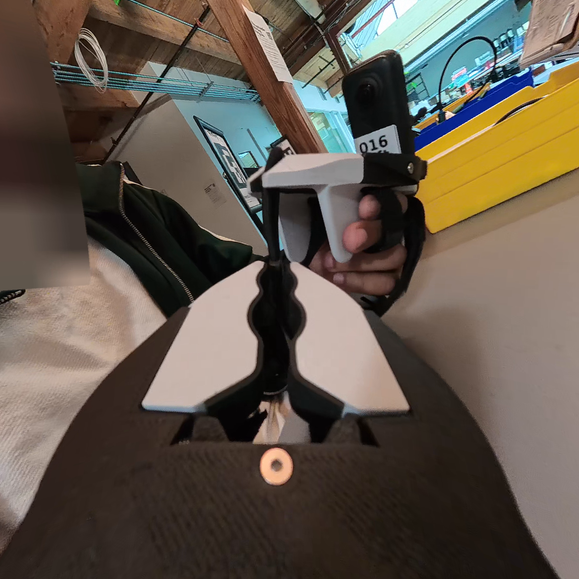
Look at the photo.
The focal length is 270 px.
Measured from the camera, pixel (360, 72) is 20.2 cm away.
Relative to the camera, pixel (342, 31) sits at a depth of 477.6 cm.
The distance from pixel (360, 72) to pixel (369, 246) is 14.5 cm.
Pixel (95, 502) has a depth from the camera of 4.5 cm.
